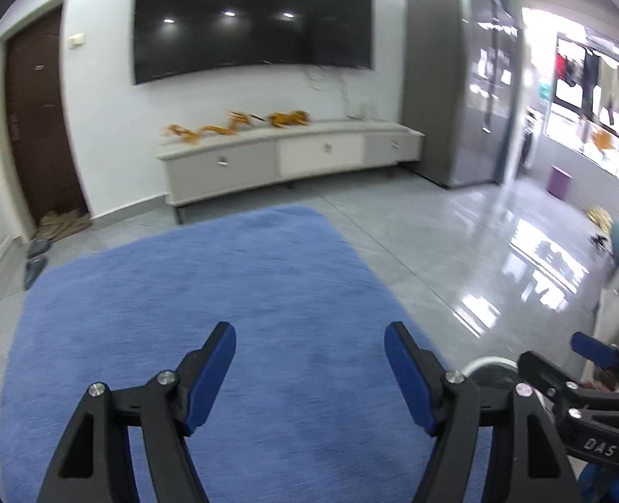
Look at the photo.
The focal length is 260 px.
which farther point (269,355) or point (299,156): Point (299,156).
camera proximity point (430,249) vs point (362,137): Point (430,249).
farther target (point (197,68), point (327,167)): Point (327,167).
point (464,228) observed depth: 4.5 feet.
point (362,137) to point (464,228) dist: 2.9 feet.
